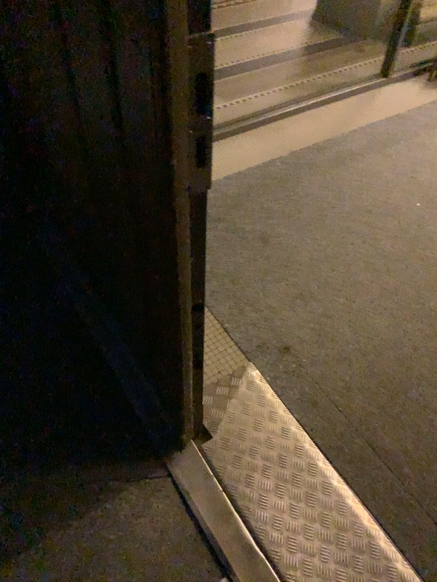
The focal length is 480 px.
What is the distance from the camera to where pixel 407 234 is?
2062 millimetres

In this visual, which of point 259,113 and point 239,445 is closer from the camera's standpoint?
point 239,445

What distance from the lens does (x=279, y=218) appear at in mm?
2100

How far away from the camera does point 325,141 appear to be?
8.27ft

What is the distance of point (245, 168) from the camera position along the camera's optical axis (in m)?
2.33

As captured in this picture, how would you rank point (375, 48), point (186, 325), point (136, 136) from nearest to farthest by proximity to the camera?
point (136, 136), point (186, 325), point (375, 48)

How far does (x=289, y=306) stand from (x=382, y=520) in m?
0.75

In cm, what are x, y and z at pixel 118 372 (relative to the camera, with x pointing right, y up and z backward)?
(-31, -27, -150)

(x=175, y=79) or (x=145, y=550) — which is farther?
(x=145, y=550)

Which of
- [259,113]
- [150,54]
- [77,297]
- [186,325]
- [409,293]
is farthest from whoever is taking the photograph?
[259,113]

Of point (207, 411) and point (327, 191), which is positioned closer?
point (207, 411)

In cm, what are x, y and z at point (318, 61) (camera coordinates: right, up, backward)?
(67, 147, -317)

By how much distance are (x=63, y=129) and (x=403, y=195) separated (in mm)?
1671

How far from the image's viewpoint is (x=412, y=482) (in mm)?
1375

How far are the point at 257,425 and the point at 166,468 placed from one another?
0.30 m

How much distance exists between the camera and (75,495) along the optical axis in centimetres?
126

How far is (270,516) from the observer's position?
1262 mm

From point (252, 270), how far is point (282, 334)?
317 millimetres

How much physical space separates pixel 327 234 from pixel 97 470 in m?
1.30

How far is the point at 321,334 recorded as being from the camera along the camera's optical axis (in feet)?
5.57

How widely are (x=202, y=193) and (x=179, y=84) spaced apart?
0.69 feet

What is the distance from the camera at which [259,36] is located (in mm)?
3324

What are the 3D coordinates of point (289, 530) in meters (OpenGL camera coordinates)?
(0.18, -0.63, -1.25)
